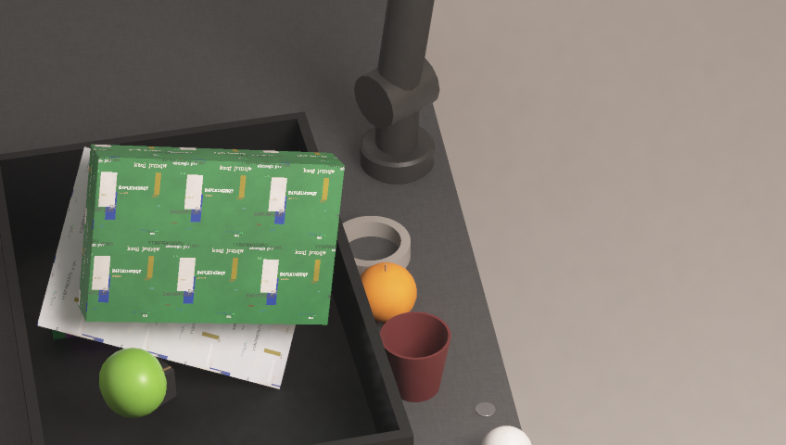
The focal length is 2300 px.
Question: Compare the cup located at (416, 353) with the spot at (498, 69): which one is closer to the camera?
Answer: The cup located at (416, 353)

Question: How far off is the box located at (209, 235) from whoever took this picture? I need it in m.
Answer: 2.58 m

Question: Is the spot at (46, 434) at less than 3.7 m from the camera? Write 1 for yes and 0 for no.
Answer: 1

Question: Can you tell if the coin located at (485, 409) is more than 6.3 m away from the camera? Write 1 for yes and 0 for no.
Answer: 0

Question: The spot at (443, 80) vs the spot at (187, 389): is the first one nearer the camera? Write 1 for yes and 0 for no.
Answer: 0

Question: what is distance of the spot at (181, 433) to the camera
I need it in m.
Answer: 2.64 m

